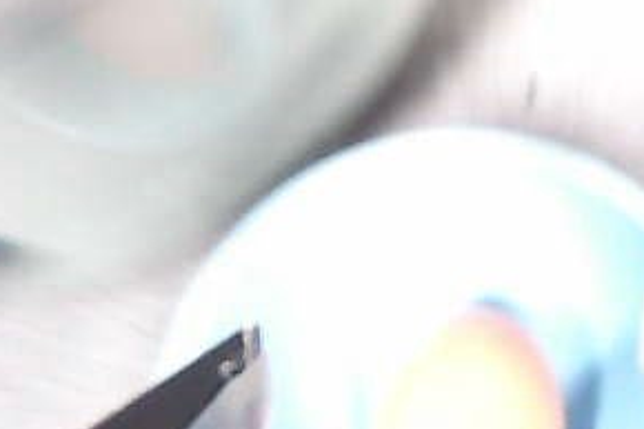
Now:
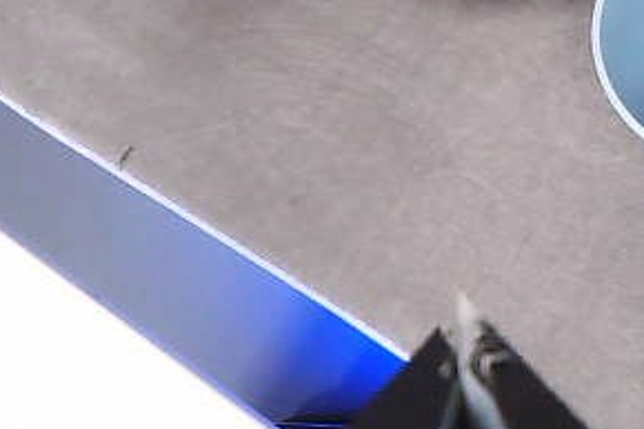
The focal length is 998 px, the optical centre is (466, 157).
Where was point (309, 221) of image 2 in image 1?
out of view
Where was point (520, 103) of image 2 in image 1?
out of view
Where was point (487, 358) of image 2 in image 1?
on the gripper
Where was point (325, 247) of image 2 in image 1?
out of view
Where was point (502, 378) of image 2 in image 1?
on the gripper
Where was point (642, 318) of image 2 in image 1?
out of view
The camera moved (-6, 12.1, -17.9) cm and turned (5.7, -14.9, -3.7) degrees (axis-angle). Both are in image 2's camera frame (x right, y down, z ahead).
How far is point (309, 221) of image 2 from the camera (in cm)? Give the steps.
Same point in image 1: out of view, so can't triangulate
Depth by eye ≈ 43.5 cm
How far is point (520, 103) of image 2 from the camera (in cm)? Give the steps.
Same point in image 1: out of view, so can't triangulate
Depth by eye ≈ 43.4 cm
